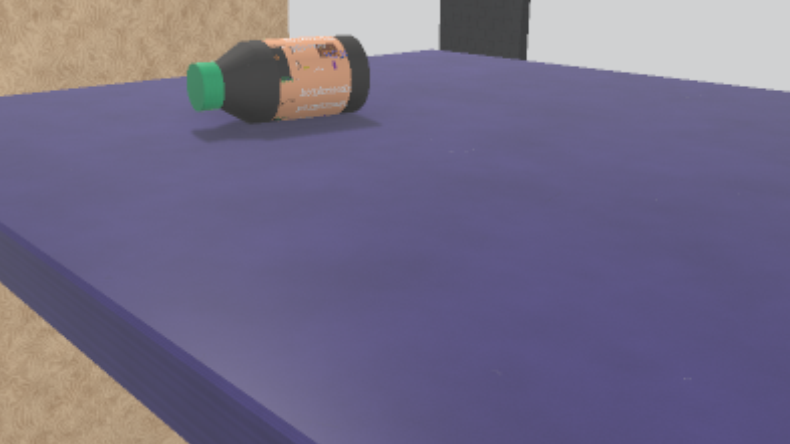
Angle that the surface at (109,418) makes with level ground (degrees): 90°
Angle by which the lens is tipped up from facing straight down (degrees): 71°
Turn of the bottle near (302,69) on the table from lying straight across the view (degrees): 35°
